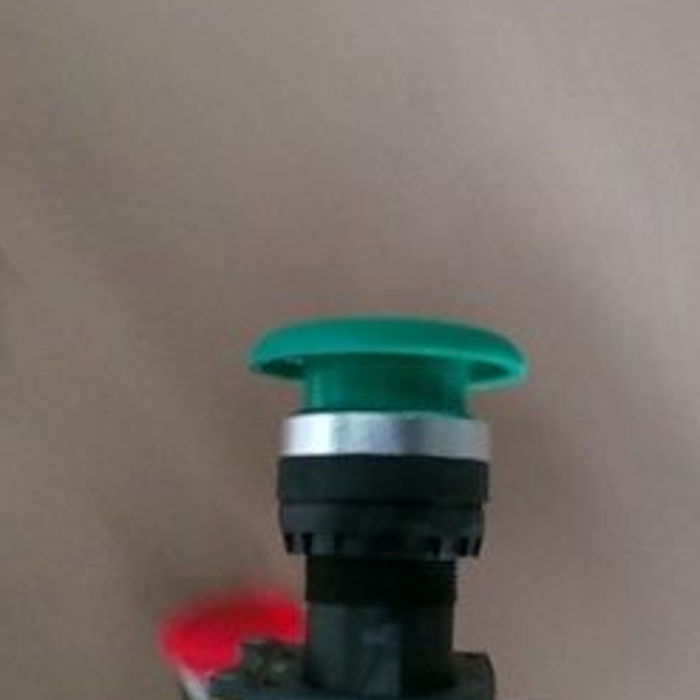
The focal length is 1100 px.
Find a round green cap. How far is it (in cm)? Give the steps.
Pixel: (350, 361)
Edge pixels: (250, 359), (525, 370)
Size in pixels = √((525 − 250)² + (370 − 359)²) = 275 px
Physical size ≈ 3.9 cm
Depth = focal length × physical size ÷ size in pixels = 1100 × 3.9 ÷ 275 = 15.6 cm
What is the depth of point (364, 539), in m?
0.143
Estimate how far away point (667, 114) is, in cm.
28.9
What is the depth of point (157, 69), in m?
0.294
